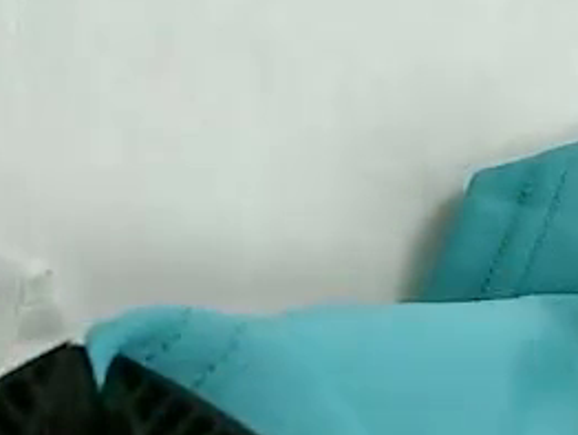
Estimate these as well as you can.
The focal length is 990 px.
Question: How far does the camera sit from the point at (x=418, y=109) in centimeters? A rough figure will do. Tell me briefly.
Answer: Looks like 26 cm.

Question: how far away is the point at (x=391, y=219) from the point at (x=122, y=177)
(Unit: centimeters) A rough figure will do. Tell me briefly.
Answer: Roughly 7 cm.

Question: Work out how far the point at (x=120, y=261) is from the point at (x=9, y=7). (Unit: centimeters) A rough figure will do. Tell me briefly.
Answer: Best guess: 8 cm.

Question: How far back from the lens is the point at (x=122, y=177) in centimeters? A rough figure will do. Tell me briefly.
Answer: Maybe 26 cm.

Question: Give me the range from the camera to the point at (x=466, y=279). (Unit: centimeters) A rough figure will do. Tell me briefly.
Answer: Looks like 24 cm.

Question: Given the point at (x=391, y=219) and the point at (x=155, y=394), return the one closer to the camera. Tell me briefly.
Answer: the point at (x=155, y=394)

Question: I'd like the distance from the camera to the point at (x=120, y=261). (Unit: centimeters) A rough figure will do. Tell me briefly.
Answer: Depth: 25 cm.

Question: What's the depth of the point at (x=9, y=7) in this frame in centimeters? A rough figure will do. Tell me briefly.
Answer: Maybe 27 cm.

